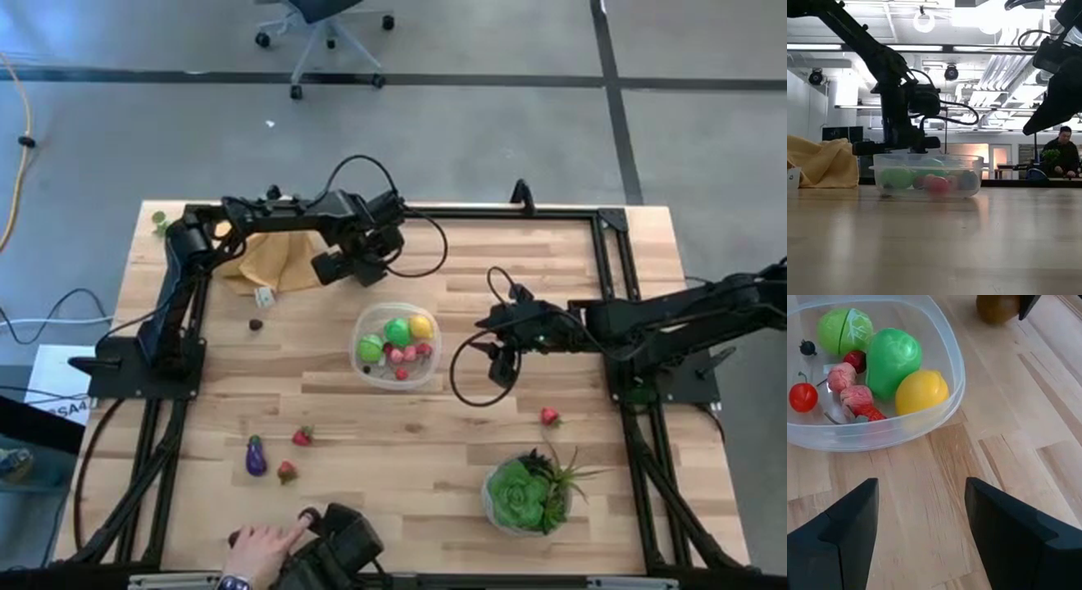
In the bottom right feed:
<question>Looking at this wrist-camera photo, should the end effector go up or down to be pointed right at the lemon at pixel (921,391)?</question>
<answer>Up</answer>
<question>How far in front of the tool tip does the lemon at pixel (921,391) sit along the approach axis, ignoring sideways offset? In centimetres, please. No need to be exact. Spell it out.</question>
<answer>Twelve centimetres</answer>
